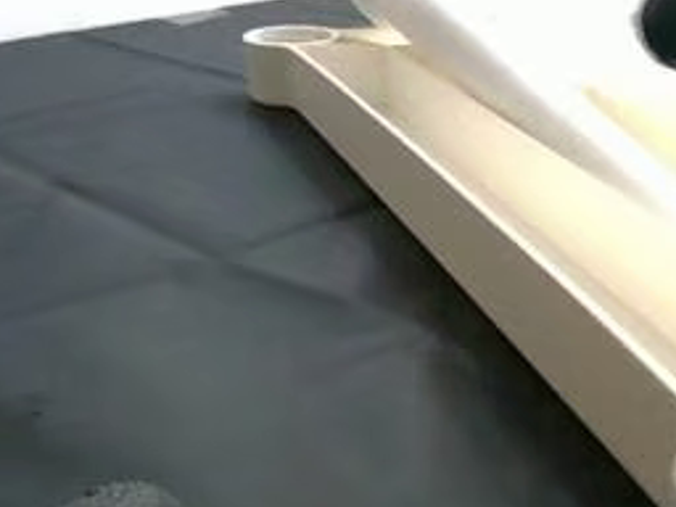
| the point at (149, 444) depth from viewpoint | 30.1 cm |
| the point at (378, 141) depth estimate | 46.1 cm |
| distance camera to the point at (233, 487) | 28.2 cm |
| dist the point at (149, 444) to the point at (378, 141) | 20.0 cm |
| camera-nearest of the point at (104, 244) and the point at (455, 431) | The point at (455, 431) |
